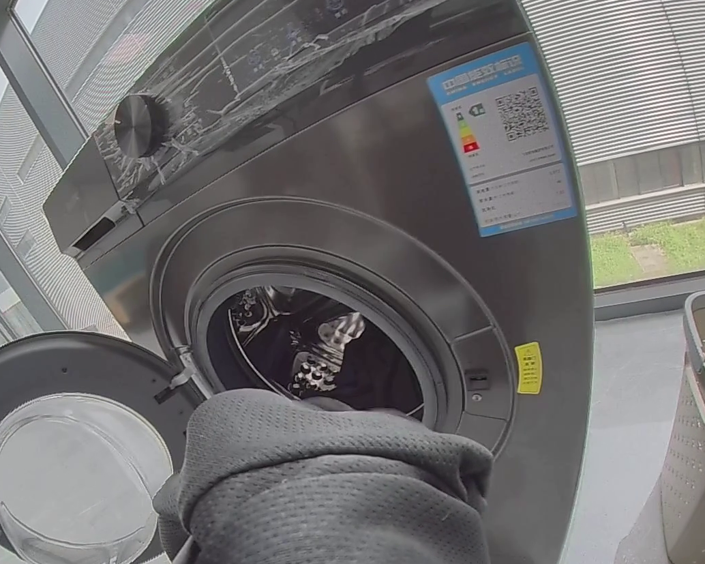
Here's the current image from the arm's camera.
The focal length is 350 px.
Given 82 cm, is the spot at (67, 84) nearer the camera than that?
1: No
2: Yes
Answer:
1
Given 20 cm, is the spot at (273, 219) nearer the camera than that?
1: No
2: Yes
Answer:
1
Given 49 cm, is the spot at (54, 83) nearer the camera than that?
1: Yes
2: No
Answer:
2
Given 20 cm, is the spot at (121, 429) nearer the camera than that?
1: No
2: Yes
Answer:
1
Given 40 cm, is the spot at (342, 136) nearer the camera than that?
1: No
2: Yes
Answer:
2
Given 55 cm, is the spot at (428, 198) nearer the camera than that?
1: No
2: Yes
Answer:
2
